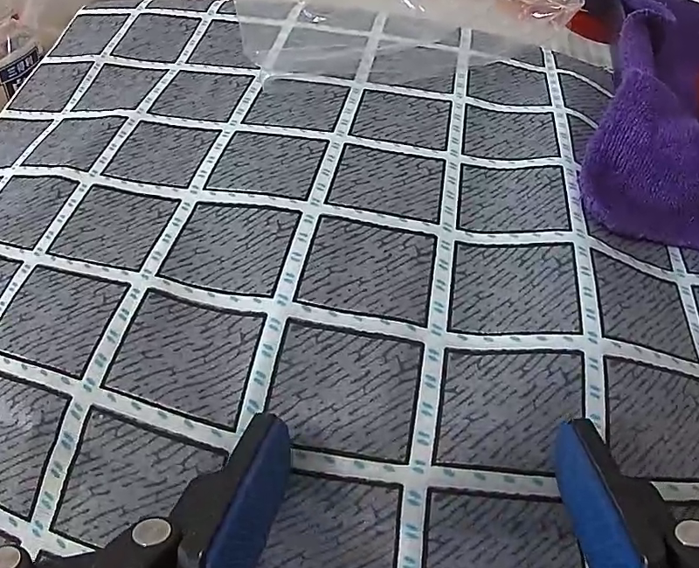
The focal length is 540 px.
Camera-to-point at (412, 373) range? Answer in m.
0.132 meters
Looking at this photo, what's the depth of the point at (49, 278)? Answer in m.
0.145 meters
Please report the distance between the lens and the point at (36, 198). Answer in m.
0.168 meters
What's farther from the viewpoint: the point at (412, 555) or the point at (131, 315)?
the point at (131, 315)
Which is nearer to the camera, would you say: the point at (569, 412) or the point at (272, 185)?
the point at (569, 412)
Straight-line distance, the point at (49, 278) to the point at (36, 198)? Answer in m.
0.042 meters
